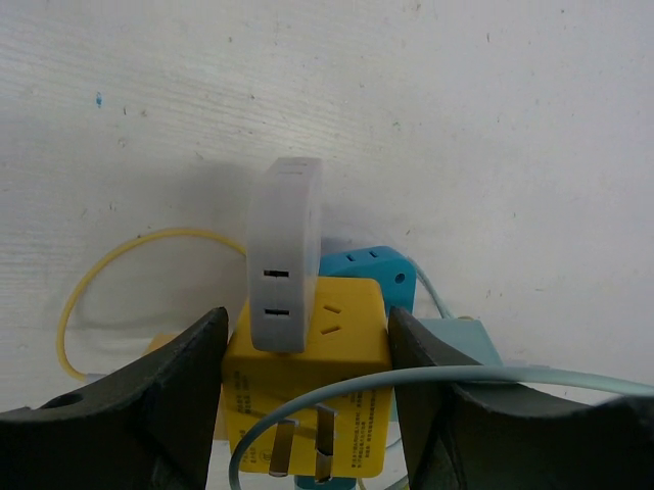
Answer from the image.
Work out how far the point at [385, 61] is from the camera's viewpoint. (in millimeters) Number only.
230
Work out how far the point at [314, 451] is from the camera's viewpoint. (in millimeters) Number only.
139
Work out how far the point at [638, 368] is from the camera's viewpoint. (in millimeters) Number only.
465
Work out how far the point at [98, 424] is from the camera's viewpoint. (in millimeters) Number only.
61
Work out how far the point at [199, 132] is from the camera's viewpoint. (in millimeters) Number only.
196
Work out how far the point at [262, 325] is from the camera's viewpoint. (in millimeters) Number only.
117
Length of the straight line joining the point at [314, 451] and the point at [335, 159]? (in millimeters) Number only.
154
The point at [335, 159] — depth? (in millimeters) Number only.
231
